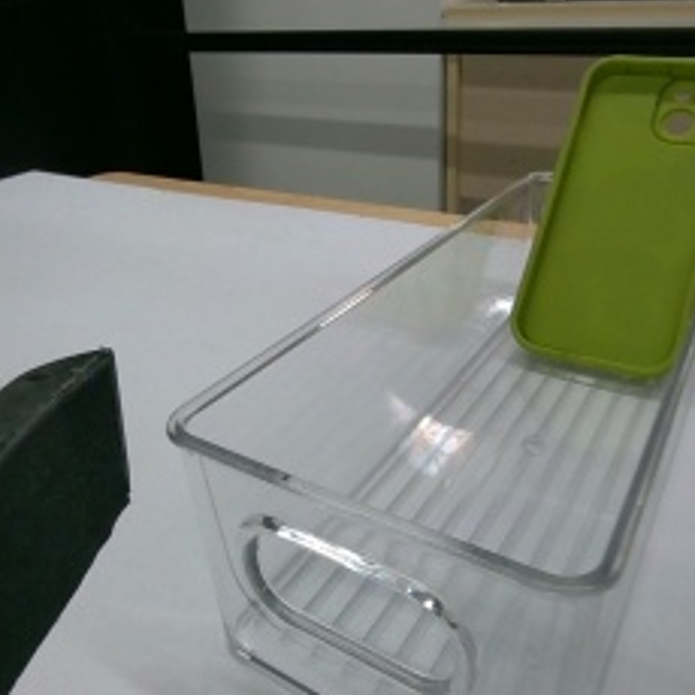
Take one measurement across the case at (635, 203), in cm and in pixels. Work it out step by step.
True span ≈ 15.3 cm
Opposite edges: (587, 367), (677, 62)
Span in pixels = √((677 - 587)² + (367 - 62)²) = 318 px
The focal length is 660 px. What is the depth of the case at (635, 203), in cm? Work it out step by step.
Distance = focal length · true span / span in pixels = 660 · 15.3 / 318 = 31.8 cm
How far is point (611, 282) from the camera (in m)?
0.300
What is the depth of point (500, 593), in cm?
11.3
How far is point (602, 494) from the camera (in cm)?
22.7
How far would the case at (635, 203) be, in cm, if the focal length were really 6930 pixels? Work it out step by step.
Distance = focal length · true span / span in pixels = 6930 · 15.3 / 318 = 333.4 cm
